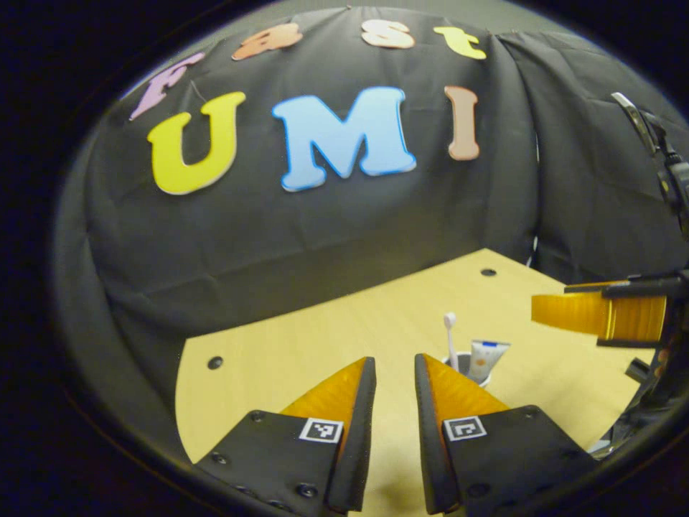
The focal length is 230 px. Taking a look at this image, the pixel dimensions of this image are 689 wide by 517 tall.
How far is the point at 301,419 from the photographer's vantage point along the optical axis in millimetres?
68

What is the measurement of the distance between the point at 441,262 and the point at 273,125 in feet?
2.27

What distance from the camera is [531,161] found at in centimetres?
59.4

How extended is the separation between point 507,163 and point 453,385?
85.2 cm

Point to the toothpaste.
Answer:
[487,355]

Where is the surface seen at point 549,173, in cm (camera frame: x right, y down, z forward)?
(73.1, -37.3, 52.3)

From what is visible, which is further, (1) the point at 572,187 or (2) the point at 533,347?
(1) the point at 572,187

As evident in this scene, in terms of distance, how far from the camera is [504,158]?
1.886 ft

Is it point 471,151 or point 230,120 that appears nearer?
point 230,120

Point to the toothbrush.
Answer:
(451, 337)

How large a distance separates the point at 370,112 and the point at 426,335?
24.57 inches

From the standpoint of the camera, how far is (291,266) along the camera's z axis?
59.6cm

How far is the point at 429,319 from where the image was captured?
1.717 feet

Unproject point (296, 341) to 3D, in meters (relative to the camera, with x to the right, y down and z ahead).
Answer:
(-0.134, 0.241, 0.549)

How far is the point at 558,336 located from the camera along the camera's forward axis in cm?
32.8

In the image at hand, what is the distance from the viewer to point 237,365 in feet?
1.59

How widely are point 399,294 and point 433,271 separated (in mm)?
166

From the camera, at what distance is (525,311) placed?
0.44m

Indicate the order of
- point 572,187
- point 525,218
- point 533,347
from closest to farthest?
1. point 533,347
2. point 572,187
3. point 525,218
